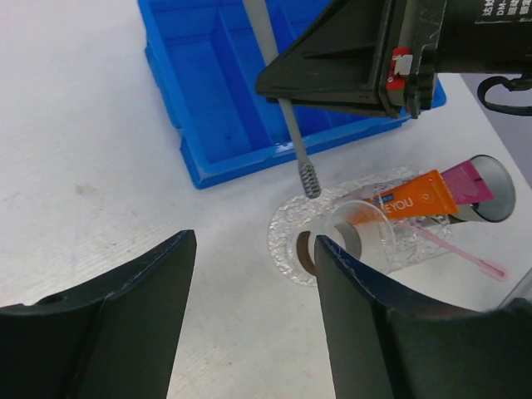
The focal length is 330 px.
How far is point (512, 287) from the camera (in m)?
0.516
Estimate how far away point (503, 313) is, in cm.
3.6
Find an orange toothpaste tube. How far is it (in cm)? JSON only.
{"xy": [426, 195], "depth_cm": 31.7}
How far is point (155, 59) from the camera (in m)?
0.322
